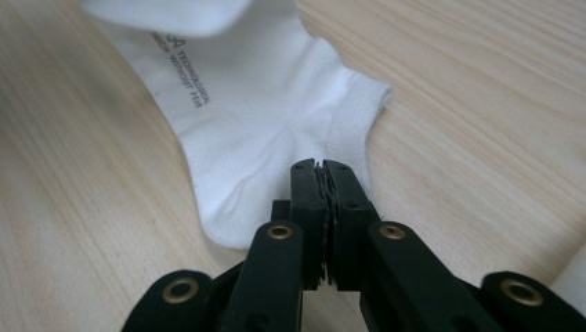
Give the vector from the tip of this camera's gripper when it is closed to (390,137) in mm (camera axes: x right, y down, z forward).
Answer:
(33, -18, 15)

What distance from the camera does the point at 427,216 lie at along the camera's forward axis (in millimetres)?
112

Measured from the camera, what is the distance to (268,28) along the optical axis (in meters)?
0.145

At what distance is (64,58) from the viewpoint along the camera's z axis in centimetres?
15.3

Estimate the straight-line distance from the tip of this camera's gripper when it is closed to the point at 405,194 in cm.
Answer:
3.5

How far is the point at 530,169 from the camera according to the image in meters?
0.120

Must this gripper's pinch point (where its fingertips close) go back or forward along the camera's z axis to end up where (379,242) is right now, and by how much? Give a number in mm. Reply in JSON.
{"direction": "back", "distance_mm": 48}

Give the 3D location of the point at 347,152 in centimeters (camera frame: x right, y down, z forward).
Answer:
(1.8, -0.4, 10.1)

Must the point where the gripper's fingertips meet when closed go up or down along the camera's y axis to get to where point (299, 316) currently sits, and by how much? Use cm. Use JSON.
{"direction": "down", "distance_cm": 2.0}

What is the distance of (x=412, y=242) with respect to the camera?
65 mm

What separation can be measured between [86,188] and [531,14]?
0.231 m

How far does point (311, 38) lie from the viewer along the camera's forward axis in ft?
0.481

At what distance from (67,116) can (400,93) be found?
15.3 centimetres

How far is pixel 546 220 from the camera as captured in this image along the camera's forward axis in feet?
0.362

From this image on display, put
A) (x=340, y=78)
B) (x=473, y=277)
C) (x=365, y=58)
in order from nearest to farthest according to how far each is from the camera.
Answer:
(x=473, y=277)
(x=340, y=78)
(x=365, y=58)

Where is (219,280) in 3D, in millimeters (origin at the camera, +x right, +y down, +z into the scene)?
(-15, 24, 63)

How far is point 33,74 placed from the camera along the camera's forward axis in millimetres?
148

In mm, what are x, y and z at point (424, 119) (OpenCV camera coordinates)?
(58, -20, 131)

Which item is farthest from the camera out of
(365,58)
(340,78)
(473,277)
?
(365,58)

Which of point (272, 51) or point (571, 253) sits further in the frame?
point (272, 51)

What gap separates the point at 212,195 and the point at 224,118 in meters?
0.032

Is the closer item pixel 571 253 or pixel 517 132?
pixel 571 253

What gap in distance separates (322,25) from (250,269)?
0.139 m

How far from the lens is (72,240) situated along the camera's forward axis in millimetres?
112

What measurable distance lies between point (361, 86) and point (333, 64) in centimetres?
1.7

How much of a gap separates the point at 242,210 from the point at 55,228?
0.078 meters

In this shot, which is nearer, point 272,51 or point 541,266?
point 541,266
